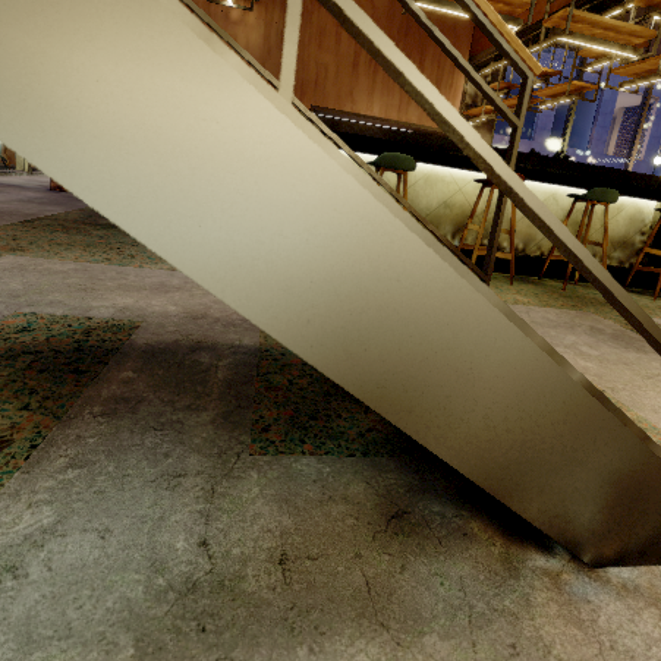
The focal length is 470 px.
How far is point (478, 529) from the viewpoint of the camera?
1.10m

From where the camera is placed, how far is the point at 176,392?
157 cm

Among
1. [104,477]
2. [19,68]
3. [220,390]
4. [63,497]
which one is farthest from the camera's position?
[220,390]

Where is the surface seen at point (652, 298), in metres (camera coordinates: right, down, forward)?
(3.33, -0.33, 4.55)

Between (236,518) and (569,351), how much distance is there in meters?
2.10

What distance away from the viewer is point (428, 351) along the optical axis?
2.64 ft

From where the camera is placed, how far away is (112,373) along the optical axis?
165 centimetres

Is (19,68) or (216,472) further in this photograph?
(216,472)

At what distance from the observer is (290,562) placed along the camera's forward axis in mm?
970

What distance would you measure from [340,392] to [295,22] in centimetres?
125

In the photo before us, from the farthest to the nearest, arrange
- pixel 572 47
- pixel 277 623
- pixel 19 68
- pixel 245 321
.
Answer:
pixel 572 47
pixel 245 321
pixel 277 623
pixel 19 68

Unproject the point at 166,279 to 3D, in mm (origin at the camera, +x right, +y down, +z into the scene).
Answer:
(-967, -317, 2874)

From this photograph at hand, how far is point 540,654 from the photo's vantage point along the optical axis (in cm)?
83

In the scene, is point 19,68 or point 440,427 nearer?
point 19,68

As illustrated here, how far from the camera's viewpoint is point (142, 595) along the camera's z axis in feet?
2.87

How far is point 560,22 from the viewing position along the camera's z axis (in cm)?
432

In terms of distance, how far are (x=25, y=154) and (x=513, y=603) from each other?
1.11m

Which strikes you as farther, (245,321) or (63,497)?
(245,321)

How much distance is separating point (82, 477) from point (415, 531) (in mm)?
762

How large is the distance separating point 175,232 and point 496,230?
166cm

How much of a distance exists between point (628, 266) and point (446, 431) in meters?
5.37

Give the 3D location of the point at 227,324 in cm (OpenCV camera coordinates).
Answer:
(-47, -4, 224)

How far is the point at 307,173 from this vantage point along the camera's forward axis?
27.0 inches
